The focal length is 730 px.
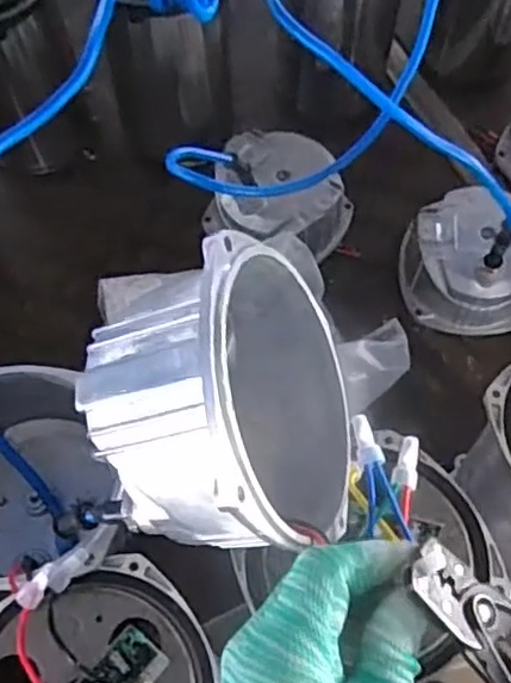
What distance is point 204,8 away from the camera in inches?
18.91

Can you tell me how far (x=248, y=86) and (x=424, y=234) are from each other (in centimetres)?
29.6

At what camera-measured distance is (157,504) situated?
295 millimetres

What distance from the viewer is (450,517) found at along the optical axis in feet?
1.28

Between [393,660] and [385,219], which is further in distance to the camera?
[385,219]

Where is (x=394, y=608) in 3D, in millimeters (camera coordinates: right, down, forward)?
(55, 105, 279)

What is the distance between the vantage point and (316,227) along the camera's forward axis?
714 mm

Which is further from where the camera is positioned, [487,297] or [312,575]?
[487,297]

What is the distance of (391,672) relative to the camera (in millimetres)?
265

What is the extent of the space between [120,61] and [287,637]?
60.7 centimetres

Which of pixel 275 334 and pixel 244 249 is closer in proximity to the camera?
pixel 244 249

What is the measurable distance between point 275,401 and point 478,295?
1.148ft

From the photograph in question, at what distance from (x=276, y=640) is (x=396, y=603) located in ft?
0.17

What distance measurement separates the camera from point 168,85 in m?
0.75

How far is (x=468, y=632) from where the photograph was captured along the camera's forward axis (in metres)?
0.27

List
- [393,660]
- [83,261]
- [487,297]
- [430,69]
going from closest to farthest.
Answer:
[393,660]
[487,297]
[83,261]
[430,69]

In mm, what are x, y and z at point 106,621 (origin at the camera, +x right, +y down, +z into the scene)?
(-78, 147, 369)

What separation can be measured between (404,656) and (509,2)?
0.73m

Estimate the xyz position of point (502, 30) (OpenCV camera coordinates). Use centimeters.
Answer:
(26.3, -32.8, 82.4)

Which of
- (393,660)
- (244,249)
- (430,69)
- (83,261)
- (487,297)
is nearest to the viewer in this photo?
(393,660)

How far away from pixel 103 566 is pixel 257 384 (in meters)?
0.13

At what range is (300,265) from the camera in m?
0.64

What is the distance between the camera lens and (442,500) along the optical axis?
0.40m
